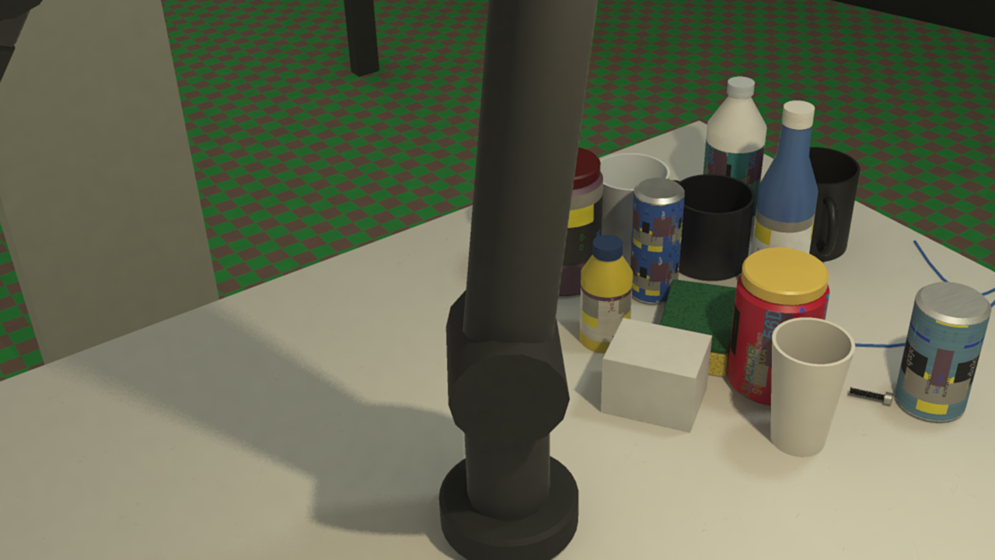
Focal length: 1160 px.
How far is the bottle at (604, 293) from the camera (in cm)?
118.3
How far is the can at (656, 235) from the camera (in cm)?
128.0
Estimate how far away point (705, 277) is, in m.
1.311
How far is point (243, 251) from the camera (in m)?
2.649
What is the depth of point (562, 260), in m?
0.853
